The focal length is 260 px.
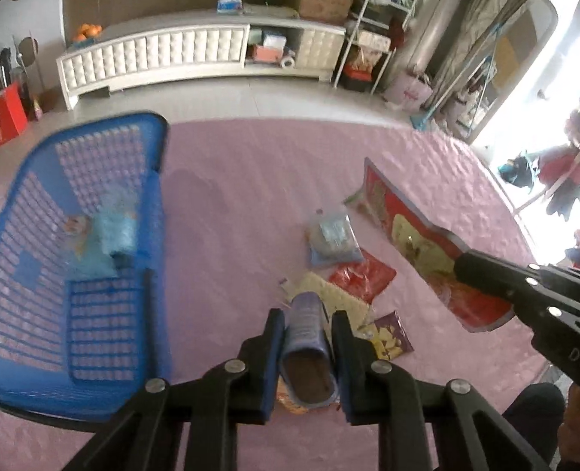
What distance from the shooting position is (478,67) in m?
1.447

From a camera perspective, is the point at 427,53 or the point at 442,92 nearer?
the point at 427,53

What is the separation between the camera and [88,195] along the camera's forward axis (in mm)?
252

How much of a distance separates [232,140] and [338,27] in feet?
4.556

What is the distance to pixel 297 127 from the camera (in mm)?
428

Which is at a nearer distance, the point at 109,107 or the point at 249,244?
the point at 249,244

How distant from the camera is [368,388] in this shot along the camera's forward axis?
5.7 centimetres

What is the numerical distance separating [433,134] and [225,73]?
1.251 m

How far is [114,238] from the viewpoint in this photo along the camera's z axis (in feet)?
0.653

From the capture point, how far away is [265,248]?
0.291m

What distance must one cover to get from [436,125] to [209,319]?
6.202 feet

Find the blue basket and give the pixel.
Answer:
(1, 233)

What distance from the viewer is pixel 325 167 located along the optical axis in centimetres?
38.5

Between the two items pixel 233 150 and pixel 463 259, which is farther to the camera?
pixel 233 150

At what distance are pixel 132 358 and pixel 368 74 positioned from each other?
1826mm

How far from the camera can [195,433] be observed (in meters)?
0.047

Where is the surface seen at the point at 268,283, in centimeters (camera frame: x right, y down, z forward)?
(-2.2, 5.0, 27.0)

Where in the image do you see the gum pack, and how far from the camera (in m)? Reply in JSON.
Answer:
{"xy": [306, 347], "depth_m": 0.077}

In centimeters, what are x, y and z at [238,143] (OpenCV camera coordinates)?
(-8.0, -14.0, 37.9)
